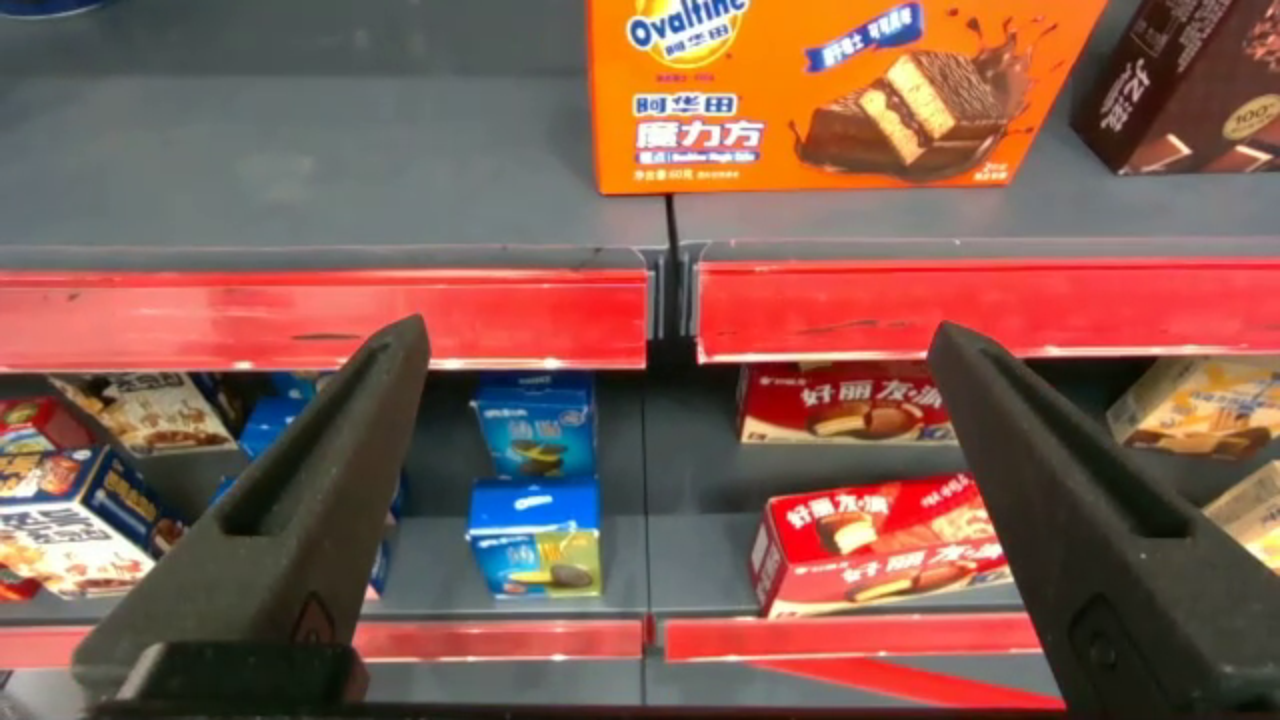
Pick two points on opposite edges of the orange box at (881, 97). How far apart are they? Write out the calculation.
Actual span ≈ 17.8 cm
Edge pixels: (593, 97), (1055, 97)
Span in the image = 1055 - 593 = 462 px
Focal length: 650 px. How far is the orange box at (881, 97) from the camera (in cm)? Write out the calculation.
Depth = focal length · actual span / span in the image = 650 · 17.8 / 462 = 25.0 cm
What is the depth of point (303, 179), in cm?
28.5
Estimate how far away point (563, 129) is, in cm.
31.1
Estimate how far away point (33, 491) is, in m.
0.470
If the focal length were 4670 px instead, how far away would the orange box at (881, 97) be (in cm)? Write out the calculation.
Depth = focal length · actual span / span in the image = 4670 · 17.8 / 462 = 179.9 cm
